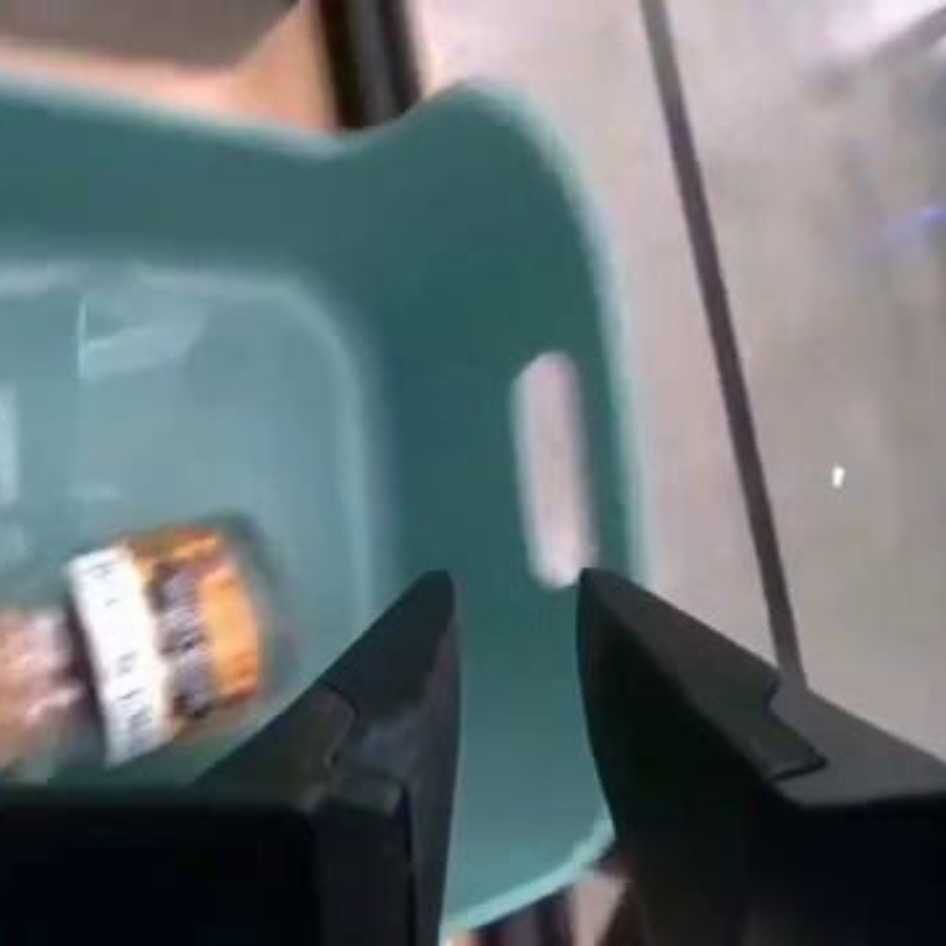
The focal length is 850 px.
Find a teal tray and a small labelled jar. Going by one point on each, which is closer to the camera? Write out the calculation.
Teal tray: at (9, 316), depth ≈ 17.9 cm
Small labelled jar: at (90, 679), depth ≈ 14.3 cm
Compare the depths: 14.3 < 17.9
Closer: small labelled jar
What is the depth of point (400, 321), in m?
0.21
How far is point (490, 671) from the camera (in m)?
0.18
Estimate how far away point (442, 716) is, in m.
0.08
